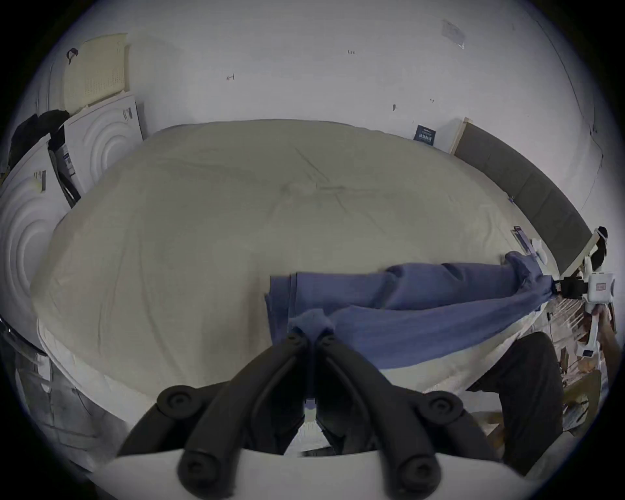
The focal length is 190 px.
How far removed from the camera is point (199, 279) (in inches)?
7.48

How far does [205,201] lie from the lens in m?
0.276

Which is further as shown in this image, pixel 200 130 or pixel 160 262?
pixel 200 130

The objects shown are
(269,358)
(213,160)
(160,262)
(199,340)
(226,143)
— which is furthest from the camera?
(226,143)

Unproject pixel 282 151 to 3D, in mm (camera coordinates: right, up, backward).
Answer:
(-83, 266, -444)

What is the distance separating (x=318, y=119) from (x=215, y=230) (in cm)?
99.8

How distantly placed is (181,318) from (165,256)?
0.097m

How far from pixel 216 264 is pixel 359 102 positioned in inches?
45.33

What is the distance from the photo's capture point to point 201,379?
0.126 m

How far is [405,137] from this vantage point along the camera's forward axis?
101.2cm

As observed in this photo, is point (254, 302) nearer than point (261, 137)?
Yes

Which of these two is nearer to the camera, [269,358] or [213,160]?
[269,358]

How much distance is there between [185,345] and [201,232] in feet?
0.511

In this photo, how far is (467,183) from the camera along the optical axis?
58.6cm

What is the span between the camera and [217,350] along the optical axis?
0.148 metres

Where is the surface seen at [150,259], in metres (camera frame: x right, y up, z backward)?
(-0.228, -0.012, -0.193)

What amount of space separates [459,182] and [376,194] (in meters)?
0.535

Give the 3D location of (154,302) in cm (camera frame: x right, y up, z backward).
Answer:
(-18.7, -6.1, -15.9)

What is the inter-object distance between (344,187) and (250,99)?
0.912 m

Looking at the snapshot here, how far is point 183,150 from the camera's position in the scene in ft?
1.420

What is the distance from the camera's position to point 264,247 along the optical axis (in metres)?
0.232

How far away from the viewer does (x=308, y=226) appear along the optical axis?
0.266 metres

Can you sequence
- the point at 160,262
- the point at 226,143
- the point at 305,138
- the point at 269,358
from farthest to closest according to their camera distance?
the point at 305,138 → the point at 226,143 → the point at 160,262 → the point at 269,358
